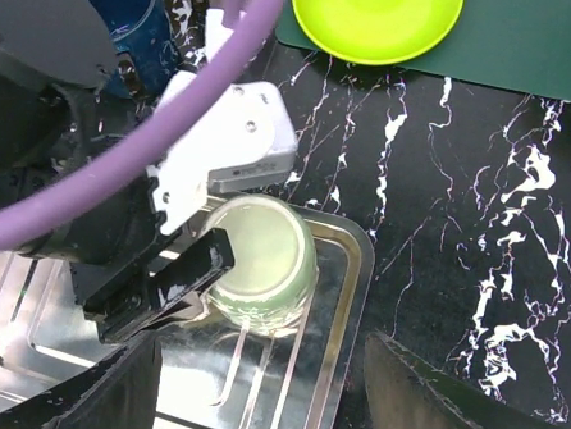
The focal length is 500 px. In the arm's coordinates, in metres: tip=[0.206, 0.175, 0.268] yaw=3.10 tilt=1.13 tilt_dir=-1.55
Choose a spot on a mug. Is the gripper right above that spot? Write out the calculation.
Mug: at (260, 265)
Going straight down, the gripper lands at: (306, 384)
Gap right in the picture ≈ -0.023 m
Gap up in the picture ≈ 0.071 m
Picture right, in the arm's axes = (cos(yaw), sin(yaw)) = (cos(3.10), sin(3.10)) = (-0.999, 0.042)
Picture up, in the arm's axes = (-sin(yaw), cos(yaw)) = (-0.042, -0.999)
Move = gap right × picture right + gap up × picture up = -0.023 × (-0.999, 0.042) + 0.071 × (-0.042, -0.999) = (0.020, -0.072) m
Target = tip + move = (0.206, 0.175) + (0.020, -0.072) = (0.226, 0.103) m
Distance to move = √(0.020² + (-0.072)²) = 0.075 m
Lined up (within 0.02 m)? 0.075 ≥ 0.02, so no
